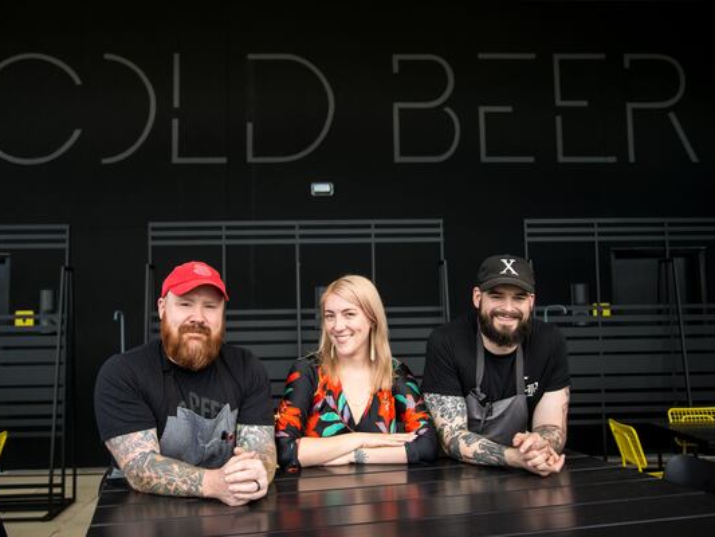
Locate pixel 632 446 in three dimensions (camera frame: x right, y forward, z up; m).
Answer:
(1.62, 4.06, -1.05)

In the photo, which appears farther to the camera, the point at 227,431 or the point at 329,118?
the point at 329,118

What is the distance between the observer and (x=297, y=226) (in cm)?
608

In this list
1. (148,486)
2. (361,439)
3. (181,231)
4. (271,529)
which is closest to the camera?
(271,529)

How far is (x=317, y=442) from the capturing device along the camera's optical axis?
7.44ft

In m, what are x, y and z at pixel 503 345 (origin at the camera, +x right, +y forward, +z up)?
(0.55, 2.60, -0.29)

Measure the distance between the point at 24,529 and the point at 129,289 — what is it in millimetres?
2599

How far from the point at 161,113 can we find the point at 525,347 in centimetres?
512

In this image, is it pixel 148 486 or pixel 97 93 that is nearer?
pixel 148 486

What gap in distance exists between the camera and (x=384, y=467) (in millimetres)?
2205

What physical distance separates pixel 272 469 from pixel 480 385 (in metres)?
0.90

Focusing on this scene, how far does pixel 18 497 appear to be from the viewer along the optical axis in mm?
5019

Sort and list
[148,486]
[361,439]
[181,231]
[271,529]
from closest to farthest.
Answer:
[271,529]
[148,486]
[361,439]
[181,231]

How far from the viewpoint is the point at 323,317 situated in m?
2.58

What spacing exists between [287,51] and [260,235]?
6.17ft

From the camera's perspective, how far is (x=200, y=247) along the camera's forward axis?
657cm

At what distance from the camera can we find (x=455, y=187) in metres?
6.87

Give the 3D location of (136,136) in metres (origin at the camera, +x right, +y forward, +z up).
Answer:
(-2.17, 6.65, 1.30)

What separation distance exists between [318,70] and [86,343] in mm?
3486

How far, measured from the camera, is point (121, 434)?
203 centimetres

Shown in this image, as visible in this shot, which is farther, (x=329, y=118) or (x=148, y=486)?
(x=329, y=118)

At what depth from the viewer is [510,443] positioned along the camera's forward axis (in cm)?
257

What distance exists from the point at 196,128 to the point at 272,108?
0.78 m
